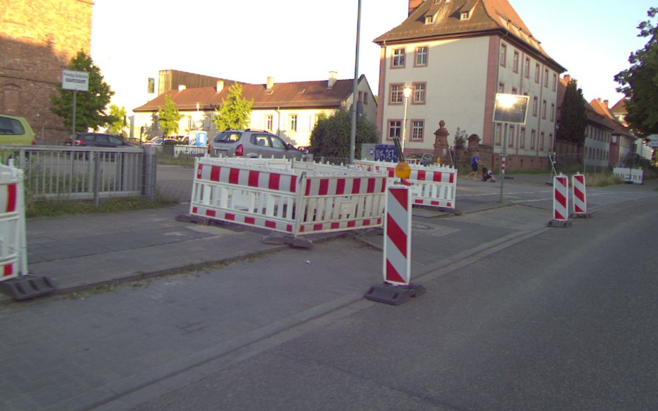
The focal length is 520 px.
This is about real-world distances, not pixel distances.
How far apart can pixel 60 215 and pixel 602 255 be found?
9.01m

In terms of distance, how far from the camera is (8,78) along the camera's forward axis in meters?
39.9

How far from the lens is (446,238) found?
9.64m

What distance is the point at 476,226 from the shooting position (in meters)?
11.6

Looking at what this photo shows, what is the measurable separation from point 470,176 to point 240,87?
30174 mm

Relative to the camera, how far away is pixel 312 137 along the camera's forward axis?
2134 centimetres

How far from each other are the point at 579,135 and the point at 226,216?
76.5 metres

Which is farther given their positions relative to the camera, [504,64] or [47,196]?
[504,64]

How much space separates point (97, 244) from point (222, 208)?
2.49m

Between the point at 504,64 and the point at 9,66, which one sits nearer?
the point at 9,66

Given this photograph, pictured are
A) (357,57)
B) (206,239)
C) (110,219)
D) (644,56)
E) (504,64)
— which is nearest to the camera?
(206,239)

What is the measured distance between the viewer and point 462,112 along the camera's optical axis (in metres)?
46.6

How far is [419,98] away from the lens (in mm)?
52111

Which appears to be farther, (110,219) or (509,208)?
(509,208)

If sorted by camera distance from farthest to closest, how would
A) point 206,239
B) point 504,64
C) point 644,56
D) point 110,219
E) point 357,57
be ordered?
point 504,64
point 644,56
point 357,57
point 110,219
point 206,239

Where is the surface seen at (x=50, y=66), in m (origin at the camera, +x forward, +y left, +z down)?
(42.63, 24.71, -11.83)

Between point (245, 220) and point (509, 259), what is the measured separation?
13.5 ft

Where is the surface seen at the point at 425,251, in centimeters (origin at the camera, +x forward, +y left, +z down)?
(843, -147, 68)

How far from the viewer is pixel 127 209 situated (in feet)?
31.3

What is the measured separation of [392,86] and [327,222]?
43609 millimetres

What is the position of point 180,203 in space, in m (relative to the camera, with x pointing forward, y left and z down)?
(10.79, 3.16, -0.03)

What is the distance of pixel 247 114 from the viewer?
55.3 m

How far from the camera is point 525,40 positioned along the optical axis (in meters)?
49.3
